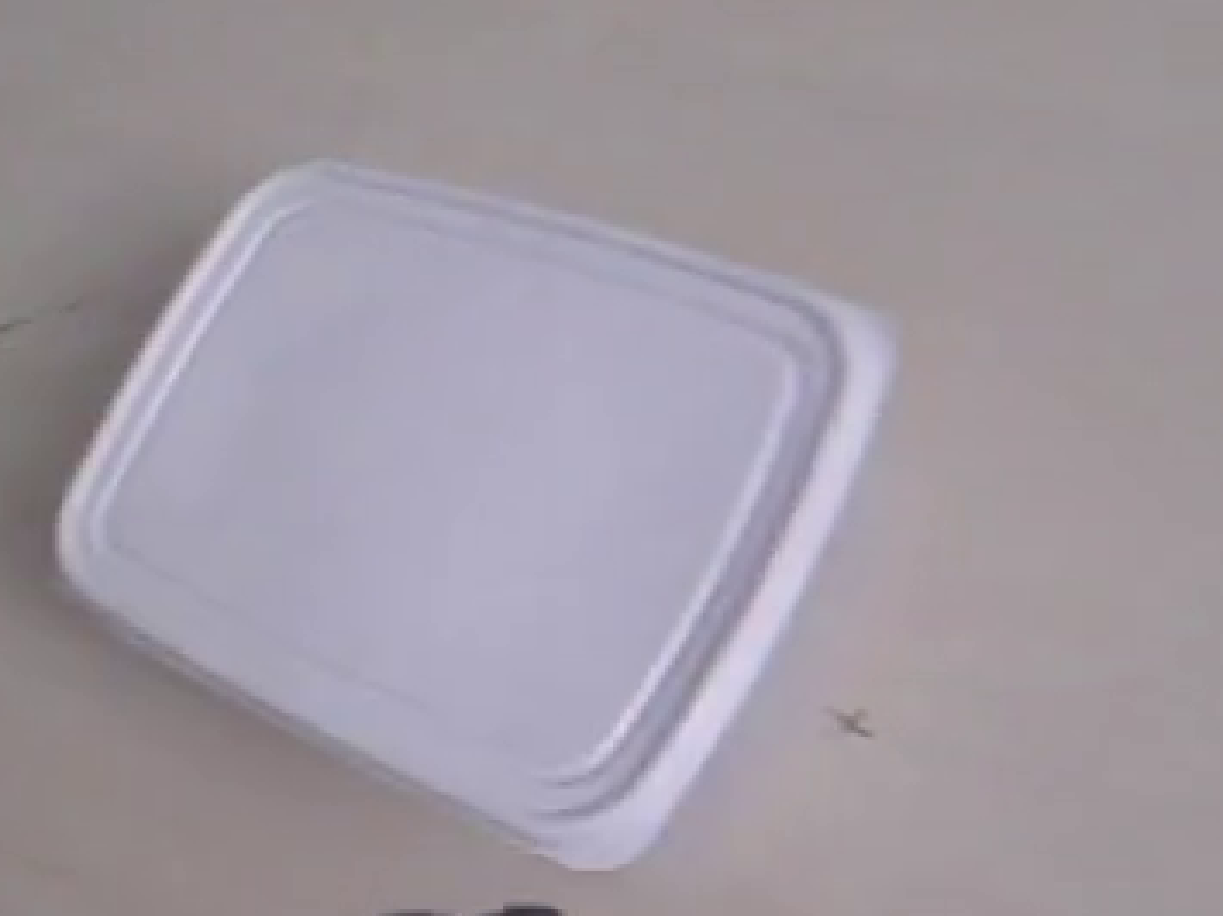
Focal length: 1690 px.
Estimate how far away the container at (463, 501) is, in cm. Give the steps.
Real size ≈ 13.4 cm
Edges: (332, 742), (601, 226)
Size in pixels = √((601 − 332)² + (742 − 226)²) = 582 px
Distance from the camera = focal length × real size ÷ size in pixels = 1690 × 13.4 ÷ 582 = 38.9 cm
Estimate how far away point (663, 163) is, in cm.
47.3
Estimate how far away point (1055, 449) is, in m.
0.39
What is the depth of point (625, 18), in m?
0.50
